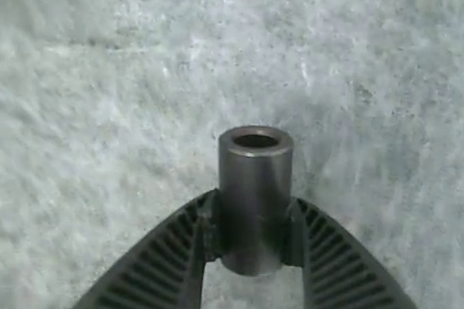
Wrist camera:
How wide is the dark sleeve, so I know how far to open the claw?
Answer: Best guess: 2cm.
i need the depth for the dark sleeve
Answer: Estimated at 11cm.
